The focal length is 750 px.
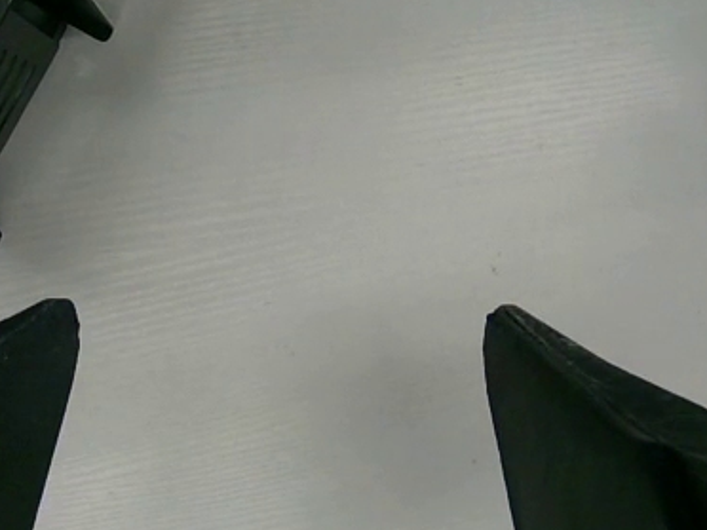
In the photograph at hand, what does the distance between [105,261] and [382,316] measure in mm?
127

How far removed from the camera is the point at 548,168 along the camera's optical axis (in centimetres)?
34.8

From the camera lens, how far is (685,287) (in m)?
0.368

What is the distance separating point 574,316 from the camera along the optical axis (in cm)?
36.0

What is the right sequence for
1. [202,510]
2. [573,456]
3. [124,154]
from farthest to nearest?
[202,510], [124,154], [573,456]

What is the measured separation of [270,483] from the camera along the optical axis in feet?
1.136

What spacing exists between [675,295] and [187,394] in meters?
0.236

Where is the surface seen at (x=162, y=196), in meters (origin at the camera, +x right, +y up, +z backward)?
(-0.084, 0.030, -0.320)

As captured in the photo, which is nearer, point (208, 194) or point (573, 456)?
point (573, 456)

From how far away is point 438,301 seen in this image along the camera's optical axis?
348 mm

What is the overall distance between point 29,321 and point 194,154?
0.203 meters

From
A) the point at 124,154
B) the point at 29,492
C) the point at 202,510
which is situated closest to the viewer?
the point at 29,492

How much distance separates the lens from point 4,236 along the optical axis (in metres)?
0.311

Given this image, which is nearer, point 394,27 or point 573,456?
point 573,456

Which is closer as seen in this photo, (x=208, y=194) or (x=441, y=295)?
(x=208, y=194)

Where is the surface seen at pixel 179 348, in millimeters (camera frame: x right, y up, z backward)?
(-78, -37, -330)

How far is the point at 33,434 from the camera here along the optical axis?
125 mm

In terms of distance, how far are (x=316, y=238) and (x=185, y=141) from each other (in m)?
0.072

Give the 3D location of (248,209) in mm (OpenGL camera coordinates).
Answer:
(-47, 25, -327)

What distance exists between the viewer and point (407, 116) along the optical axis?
1.096 ft

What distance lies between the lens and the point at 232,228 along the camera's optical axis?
32.7cm

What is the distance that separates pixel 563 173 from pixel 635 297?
0.070m

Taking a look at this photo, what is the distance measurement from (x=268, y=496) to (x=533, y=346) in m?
0.254
